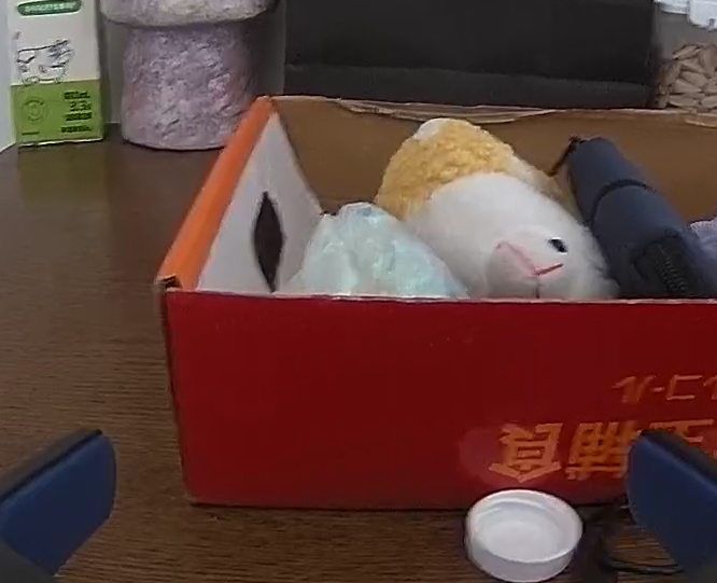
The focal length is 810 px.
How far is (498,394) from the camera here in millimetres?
205

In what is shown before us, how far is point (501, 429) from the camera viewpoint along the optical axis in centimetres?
21.1

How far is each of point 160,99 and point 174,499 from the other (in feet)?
1.298

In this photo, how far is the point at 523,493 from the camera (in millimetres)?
219

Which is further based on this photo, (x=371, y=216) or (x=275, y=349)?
(x=371, y=216)

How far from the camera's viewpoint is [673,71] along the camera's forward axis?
0.526m

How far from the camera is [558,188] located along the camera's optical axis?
1.037ft

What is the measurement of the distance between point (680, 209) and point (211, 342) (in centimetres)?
31.6

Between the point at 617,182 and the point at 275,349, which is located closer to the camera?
the point at 275,349

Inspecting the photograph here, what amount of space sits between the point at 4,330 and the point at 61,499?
23.5cm

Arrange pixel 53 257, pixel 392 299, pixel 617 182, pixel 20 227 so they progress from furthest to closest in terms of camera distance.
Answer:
pixel 20 227, pixel 53 257, pixel 617 182, pixel 392 299

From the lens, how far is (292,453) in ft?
0.708

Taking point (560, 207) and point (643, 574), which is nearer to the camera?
point (643, 574)

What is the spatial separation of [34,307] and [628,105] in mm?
405

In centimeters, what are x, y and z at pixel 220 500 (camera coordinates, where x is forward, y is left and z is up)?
(22.6, 4.0, -6.1)

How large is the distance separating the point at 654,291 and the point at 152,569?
0.159 metres

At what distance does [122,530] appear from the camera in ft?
0.712

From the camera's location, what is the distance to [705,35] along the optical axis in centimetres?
51.1

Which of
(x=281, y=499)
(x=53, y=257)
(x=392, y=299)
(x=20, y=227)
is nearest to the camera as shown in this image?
(x=392, y=299)

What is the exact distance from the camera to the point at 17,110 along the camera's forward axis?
0.575m

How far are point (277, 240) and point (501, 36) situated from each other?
11.04 inches

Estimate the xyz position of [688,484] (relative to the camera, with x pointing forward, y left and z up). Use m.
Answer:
(0.111, -0.049, -0.029)

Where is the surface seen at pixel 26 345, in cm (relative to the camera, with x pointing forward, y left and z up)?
(31.3, 13.7, -2.4)
